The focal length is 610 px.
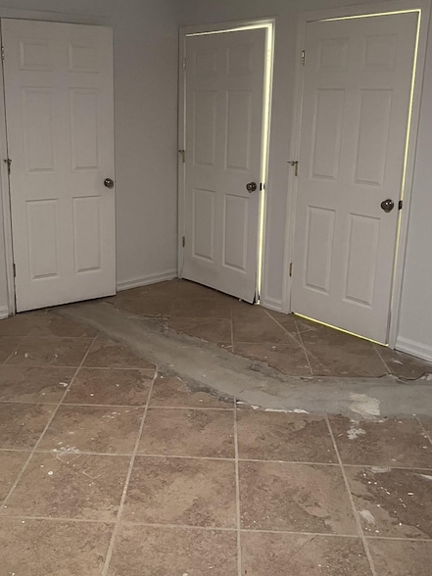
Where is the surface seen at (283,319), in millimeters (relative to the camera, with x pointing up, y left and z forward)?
(-216, -464, 4251)

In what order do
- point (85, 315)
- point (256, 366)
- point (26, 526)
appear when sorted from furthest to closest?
point (85, 315), point (256, 366), point (26, 526)

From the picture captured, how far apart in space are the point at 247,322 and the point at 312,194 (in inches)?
38.1

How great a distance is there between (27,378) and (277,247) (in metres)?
1.95

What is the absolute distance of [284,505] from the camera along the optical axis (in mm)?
2378

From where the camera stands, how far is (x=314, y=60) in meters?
3.80

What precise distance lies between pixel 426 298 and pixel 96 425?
1.98 meters

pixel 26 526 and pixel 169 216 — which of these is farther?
pixel 169 216

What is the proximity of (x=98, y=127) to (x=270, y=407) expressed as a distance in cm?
237

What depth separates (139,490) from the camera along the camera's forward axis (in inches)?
95.7

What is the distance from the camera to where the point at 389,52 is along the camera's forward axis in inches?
135

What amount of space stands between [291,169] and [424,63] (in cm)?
111

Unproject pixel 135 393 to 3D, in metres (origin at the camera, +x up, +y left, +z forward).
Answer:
(-0.54, 0.42, 3.17)

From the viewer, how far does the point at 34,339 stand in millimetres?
3806

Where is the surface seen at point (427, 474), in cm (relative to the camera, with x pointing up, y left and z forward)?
(-76, -87, 260)

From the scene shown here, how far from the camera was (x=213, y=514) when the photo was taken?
231 centimetres

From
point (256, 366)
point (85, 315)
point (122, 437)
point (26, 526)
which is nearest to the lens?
point (26, 526)

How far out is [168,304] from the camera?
450 centimetres

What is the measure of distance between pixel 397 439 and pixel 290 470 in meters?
0.57

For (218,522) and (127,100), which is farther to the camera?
(127,100)

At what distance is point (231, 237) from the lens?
462 cm

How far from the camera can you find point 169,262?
200 inches
